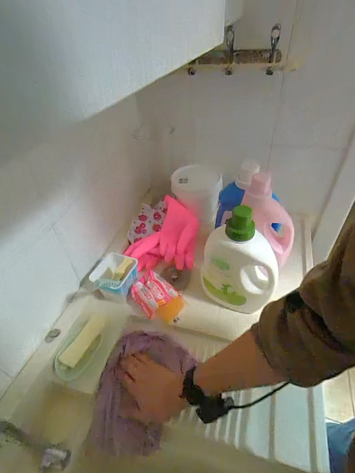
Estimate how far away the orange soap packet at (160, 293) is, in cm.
67.3
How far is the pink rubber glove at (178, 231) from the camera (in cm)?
80.4
